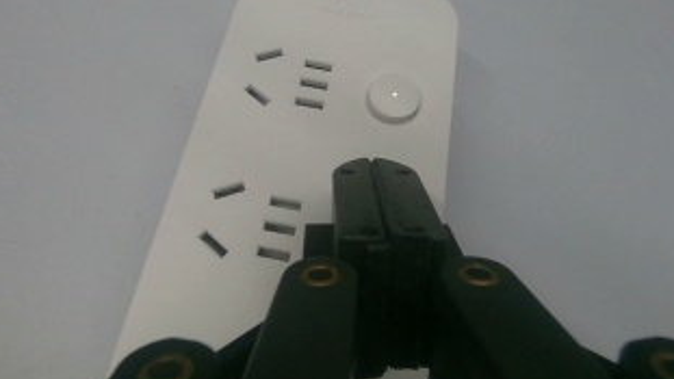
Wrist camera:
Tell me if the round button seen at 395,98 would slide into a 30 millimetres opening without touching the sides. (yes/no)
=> yes
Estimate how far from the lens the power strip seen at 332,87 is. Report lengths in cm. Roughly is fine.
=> about 13 centimetres
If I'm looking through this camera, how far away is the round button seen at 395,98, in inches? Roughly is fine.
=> about 5 inches
